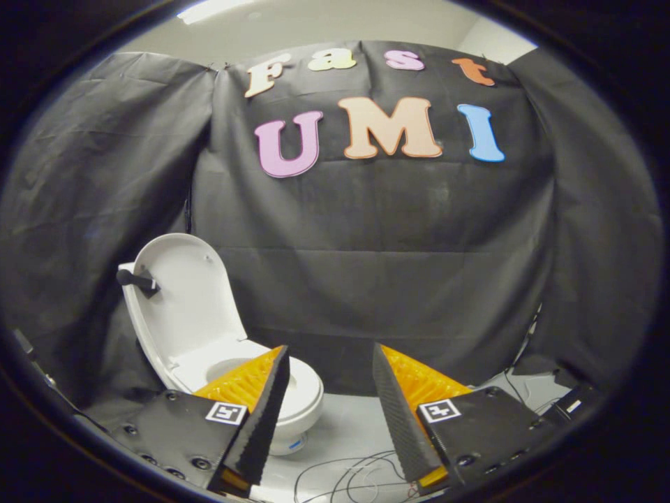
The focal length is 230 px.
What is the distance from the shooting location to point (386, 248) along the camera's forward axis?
75.2cm

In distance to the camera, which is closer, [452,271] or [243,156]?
[452,271]

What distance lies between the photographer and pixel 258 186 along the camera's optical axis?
82.9 cm

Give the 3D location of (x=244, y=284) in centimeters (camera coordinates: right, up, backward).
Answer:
(-36.7, -15.2, -87.0)

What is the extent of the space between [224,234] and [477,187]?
98.6 centimetres

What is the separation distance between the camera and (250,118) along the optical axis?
79.8 centimetres

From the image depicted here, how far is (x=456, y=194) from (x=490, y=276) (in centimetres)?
35.9

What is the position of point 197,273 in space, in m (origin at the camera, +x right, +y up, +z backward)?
(-0.426, -0.073, -0.613)

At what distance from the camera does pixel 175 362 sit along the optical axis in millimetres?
421

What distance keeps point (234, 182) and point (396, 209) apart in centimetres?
65.2

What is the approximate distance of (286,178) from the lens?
0.800m

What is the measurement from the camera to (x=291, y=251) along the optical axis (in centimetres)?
82.4

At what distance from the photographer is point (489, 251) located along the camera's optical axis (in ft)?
2.233

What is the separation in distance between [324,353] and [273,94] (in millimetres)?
1288

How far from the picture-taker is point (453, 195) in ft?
2.214

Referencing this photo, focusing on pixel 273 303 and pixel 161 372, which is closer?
pixel 161 372
